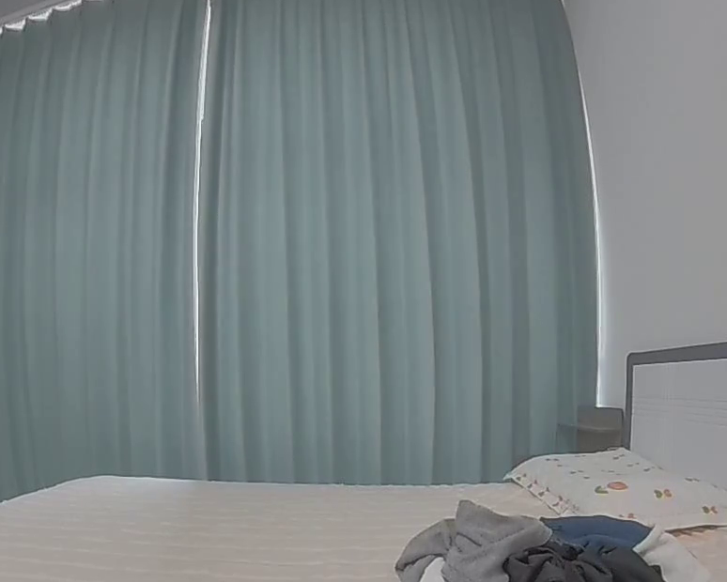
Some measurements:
(1) Which sits further from the lens, pixel (x=551, y=458) or pixel (x=110, y=29)?
Solution: I think pixel (x=110, y=29).
(2) How far away from the viewer does pixel (x=186, y=116) sit? No need to be exact.
Solution: Around 2.2 metres.
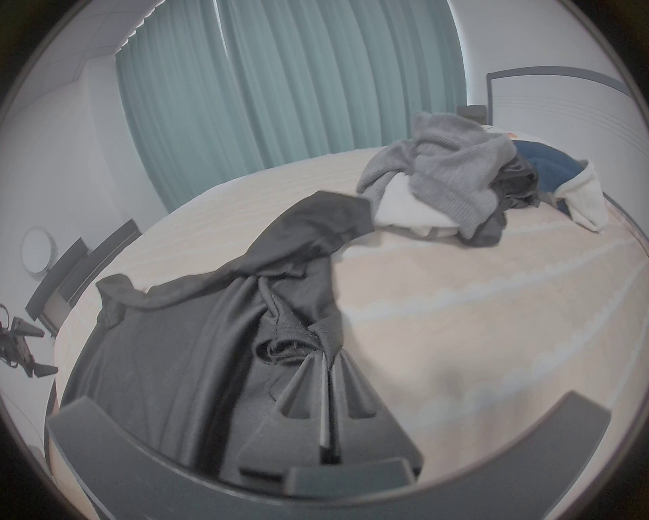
(3) Which sits further from the lens, pixel (x=447, y=358) or pixel (x=218, y=327)?
Solution: I think pixel (x=218, y=327).
(4) How far away from the viewer does pixel (x=263, y=207) sit? No need to be exact.
Solution: Around 0.4 metres.
